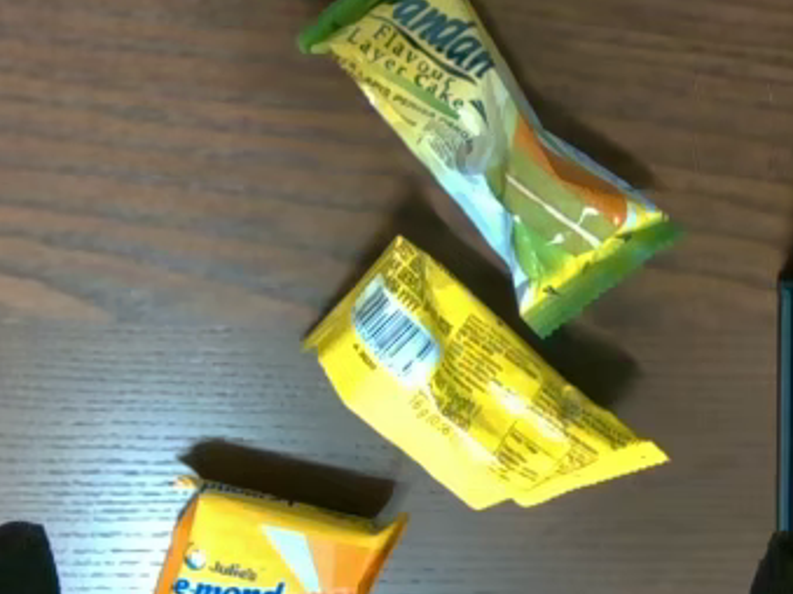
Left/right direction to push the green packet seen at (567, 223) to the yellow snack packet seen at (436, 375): left.
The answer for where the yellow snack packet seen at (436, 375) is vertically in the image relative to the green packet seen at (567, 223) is down.
